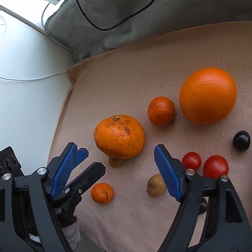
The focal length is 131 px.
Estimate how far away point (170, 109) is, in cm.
16.0
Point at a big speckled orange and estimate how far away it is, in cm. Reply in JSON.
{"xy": [119, 140], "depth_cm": 15.8}
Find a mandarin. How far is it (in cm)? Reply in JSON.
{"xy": [161, 110], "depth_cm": 16.3}
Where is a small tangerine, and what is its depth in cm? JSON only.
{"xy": [102, 193], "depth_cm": 16.9}
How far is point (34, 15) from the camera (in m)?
0.273
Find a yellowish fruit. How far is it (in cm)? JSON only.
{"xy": [156, 188], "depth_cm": 13.1}
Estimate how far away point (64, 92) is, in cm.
40.2
